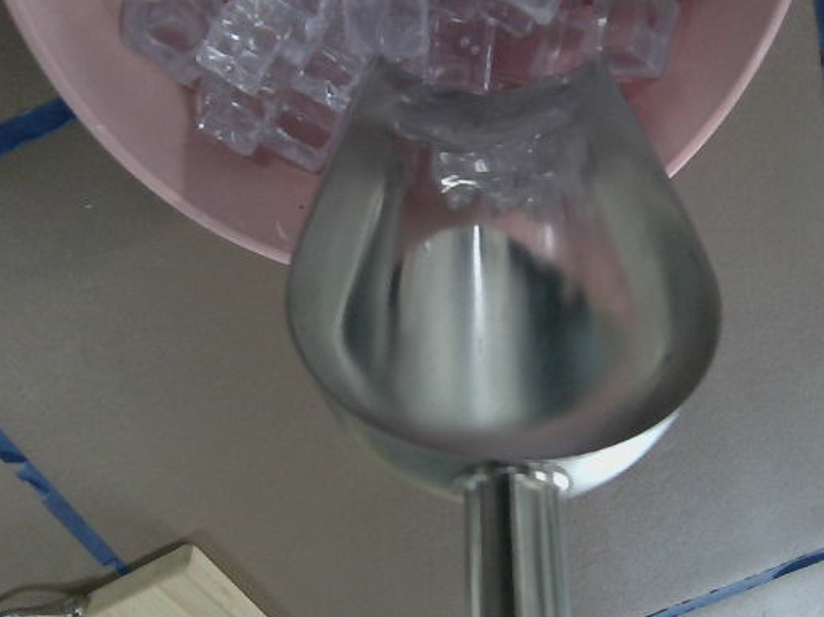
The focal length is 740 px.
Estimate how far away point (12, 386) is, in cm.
32.5
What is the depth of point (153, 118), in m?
0.208
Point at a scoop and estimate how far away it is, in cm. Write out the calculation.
Pixel: (503, 296)
Edges: (366, 438), (710, 272)
Span in the image = sqrt((710 - 366)^2 + (438 - 272)^2) = 382 px
True span: about 7.9 cm
Distance = focal length * true span / span in the image = 740 * 7.9 / 382 = 15.3 cm
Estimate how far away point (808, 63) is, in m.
0.305
